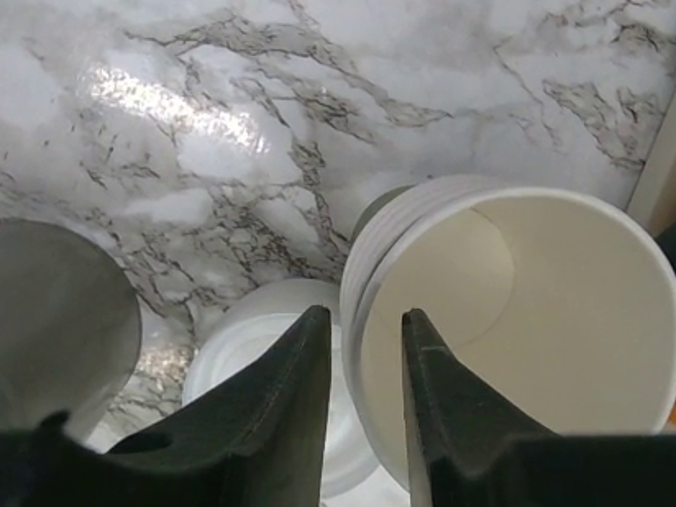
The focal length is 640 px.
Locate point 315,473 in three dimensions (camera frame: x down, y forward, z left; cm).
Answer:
(4.0, 11.9, 0.4)

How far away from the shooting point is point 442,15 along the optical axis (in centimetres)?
31.1

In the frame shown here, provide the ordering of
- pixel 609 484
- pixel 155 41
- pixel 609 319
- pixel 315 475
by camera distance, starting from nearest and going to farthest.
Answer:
pixel 609 484, pixel 315 475, pixel 609 319, pixel 155 41

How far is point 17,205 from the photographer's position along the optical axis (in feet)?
1.036

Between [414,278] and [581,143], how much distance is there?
134 millimetres

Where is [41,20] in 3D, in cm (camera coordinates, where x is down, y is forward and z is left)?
(-10.7, 30.1, 13.5)

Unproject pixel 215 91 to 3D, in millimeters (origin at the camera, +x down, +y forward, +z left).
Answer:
(-78, 312, 58)

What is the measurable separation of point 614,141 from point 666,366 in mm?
200

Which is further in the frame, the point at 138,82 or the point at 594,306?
the point at 138,82

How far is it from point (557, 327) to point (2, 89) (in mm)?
266

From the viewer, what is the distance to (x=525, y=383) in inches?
8.61

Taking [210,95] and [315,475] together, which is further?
[210,95]

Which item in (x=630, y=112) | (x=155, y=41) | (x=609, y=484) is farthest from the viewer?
(x=630, y=112)

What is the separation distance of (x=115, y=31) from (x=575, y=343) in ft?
0.802

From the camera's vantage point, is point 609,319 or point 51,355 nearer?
point 609,319

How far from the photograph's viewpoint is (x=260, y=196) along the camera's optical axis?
32.2 centimetres

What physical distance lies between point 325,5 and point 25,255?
174 millimetres

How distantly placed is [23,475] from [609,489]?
30 millimetres

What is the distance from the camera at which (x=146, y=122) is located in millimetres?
312

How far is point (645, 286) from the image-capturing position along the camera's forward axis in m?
0.165

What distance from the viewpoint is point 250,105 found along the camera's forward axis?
0.314m

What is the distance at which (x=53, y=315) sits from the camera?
24.4 cm

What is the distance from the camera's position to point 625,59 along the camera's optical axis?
321 mm
